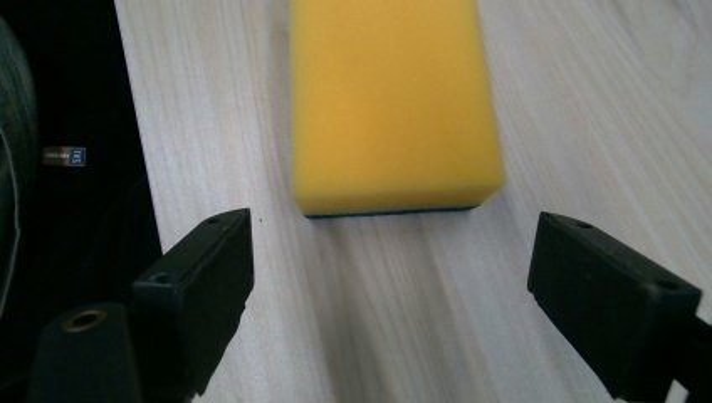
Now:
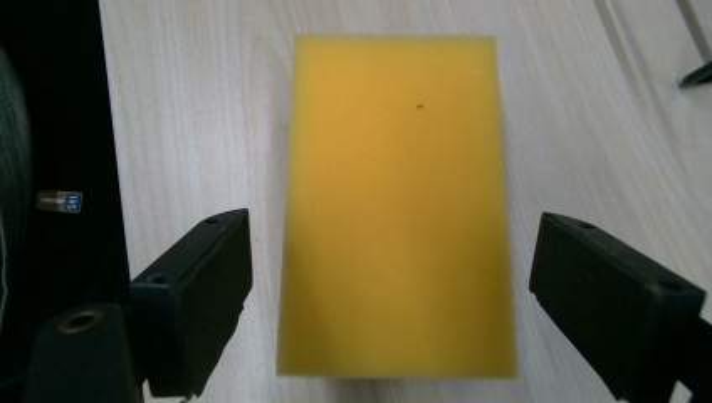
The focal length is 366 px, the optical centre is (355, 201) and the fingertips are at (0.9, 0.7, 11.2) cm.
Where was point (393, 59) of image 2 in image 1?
out of view
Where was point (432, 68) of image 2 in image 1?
out of view
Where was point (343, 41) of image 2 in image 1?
out of view
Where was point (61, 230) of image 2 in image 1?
[67, 182]
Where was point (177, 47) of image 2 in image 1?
out of view
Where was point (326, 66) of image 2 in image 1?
out of view
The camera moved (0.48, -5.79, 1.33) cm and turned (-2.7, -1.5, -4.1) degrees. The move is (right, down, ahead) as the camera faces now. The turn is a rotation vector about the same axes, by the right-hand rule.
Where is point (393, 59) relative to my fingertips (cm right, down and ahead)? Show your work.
Match in image 1: out of view, so can't triangulate
Depth by eye ≈ 12.1 cm
Right of the camera = (x − centre x) × depth ÷ focal length = (393 − 355) × 12.1 ÷ 366 = 1.3 cm
Down from the camera = (y − centre y) × depth ÷ focal length = (59 − 201) × 12.1 ÷ 366 = -4.7 cm
From the fingertips = (right, down, depth) − fingertips = (1.3, -4.7, 12.1) − (0.9, 0.7, 11.2) = (0.4, -5.4, 0.9) cm
Between the fingers? no
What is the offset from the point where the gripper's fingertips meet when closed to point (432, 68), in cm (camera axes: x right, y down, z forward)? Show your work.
Match in image 1: out of view, so can't triangulate
Depth by eye ≈ 12.1 cm
Right of the camera = (x − centre x) × depth ÷ focal length = (432 − 355) × 12.1 ÷ 366 = 2.5 cm
Down from the camera = (y − centre y) × depth ÷ focal length = (68 − 201) × 12.1 ÷ 366 = -4.4 cm
From the fingertips = (right, down, depth) − fingertips = (2.5, -4.4, 12.1) − (0.9, 0.7, 11.2) = (1.6, -5.1, 0.9) cm
Between the fingers? no
